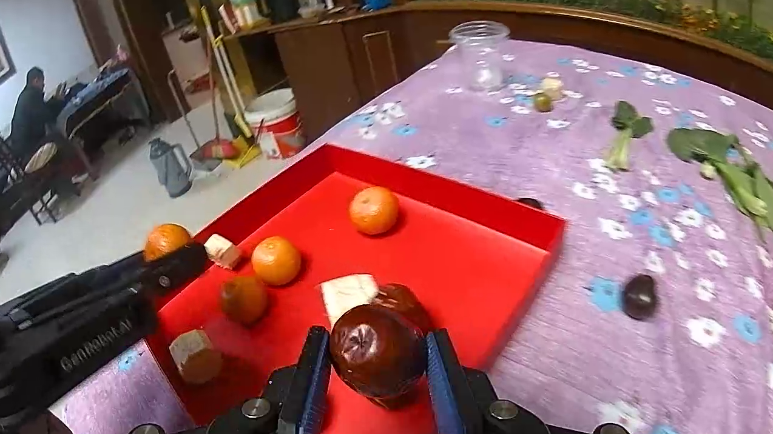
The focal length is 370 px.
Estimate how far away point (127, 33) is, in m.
2.564
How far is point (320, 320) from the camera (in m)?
0.239
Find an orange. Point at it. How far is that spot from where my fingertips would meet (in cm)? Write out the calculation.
Where the fingertips would meet: at (377, 343), depth ≈ 12.9 cm
Orange: at (276, 261), depth ≈ 25.4 cm
Ahead = object depth - fingertip depth = 25.4 - 12.9 = 12.5 cm
Right of the fingertips ≈ -6.9 cm
Down from the fingertips ≈ -2.2 cm
Distance = sqrt(ahead^2 + right^2 + down^2) = sqrt(12.5^2 + (-6.9)^2 + (-2.2)^2) = 14.4 cm
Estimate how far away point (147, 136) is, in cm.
307.6
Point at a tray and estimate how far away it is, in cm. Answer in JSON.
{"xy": [475, 253], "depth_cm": 25.8}
